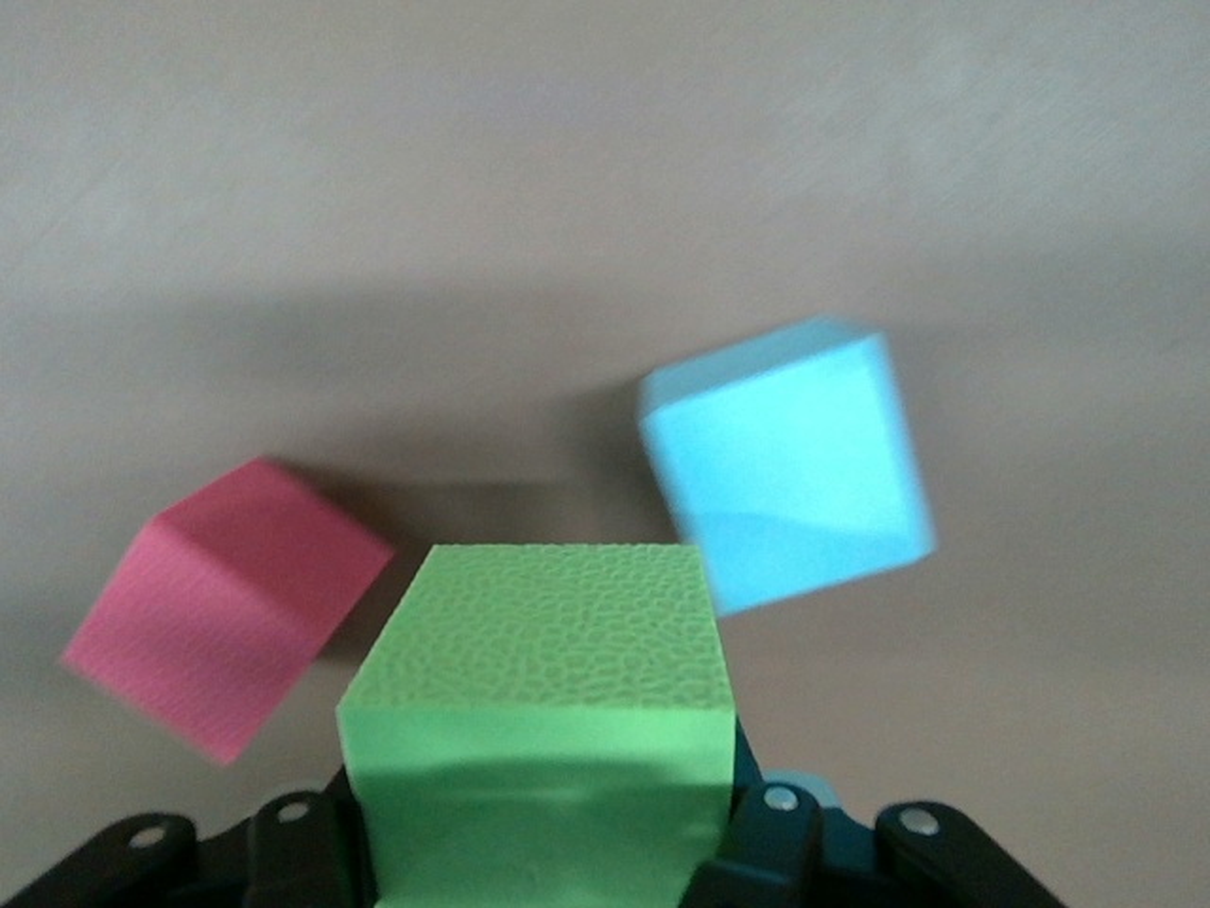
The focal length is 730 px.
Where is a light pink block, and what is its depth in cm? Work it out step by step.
Position in the image: (233, 587)
Edges: (134, 539), (308, 664)
Size in the image = √((308 - 134)² + (664 - 539)²) = 214 px
True size ≈ 6.1 cm
Depth = focal length × true size / size in the image = 730 × 6.1 / 214 = 20.8 cm
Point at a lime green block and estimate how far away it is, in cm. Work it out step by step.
Position in the image: (535, 717)
Edges: (339, 726), (732, 726)
Size in the image = 732 - 339 = 393 px
True size ≈ 5.9 cm
Depth = focal length × true size / size in the image = 730 × 5.9 / 393 = 11.0 cm
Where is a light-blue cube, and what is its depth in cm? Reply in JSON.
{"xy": [776, 434], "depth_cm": 18.3}
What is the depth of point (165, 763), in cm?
30.3
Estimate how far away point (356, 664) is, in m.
0.282
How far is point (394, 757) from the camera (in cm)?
11.1
